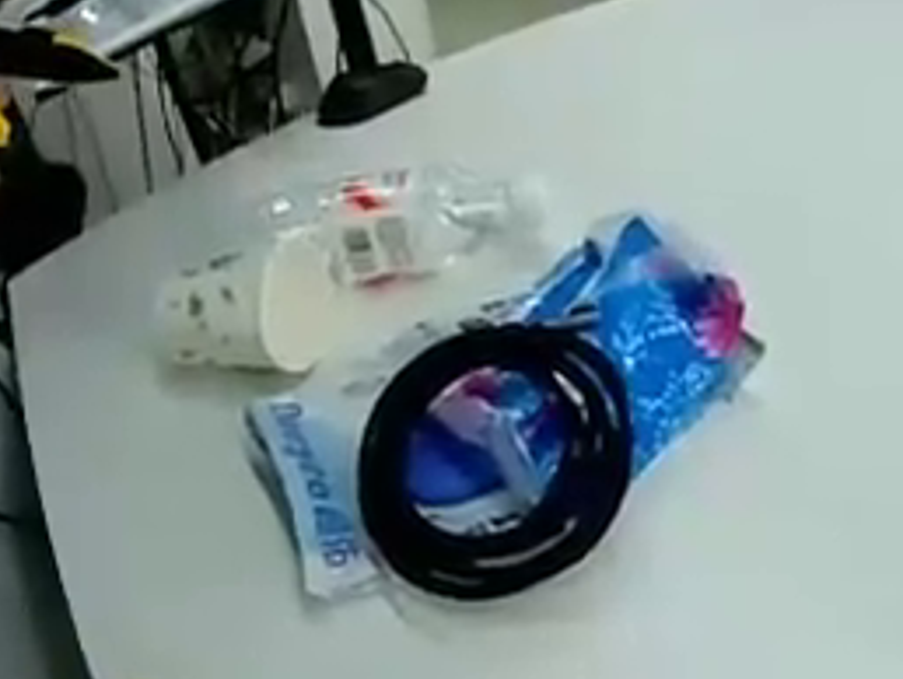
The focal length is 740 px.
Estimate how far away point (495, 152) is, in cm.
52.4
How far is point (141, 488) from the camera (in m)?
0.336
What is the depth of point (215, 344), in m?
0.353
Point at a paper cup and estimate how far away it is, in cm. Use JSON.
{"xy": [250, 306], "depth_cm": 33.9}
